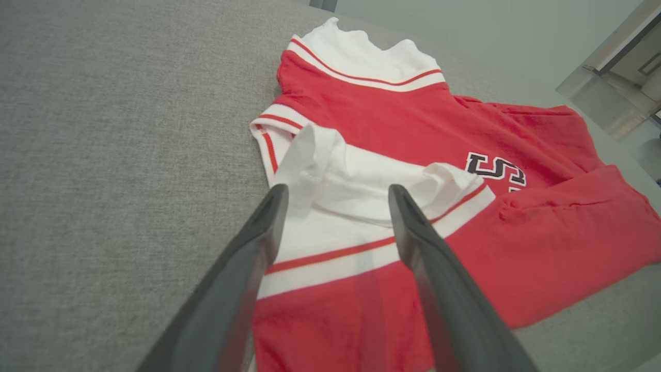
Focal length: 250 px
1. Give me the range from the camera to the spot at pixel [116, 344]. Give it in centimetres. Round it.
9 cm or so.
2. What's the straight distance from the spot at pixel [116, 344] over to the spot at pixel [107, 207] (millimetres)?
Approximately 55 mm.
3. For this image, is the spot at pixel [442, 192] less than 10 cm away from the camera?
Nope
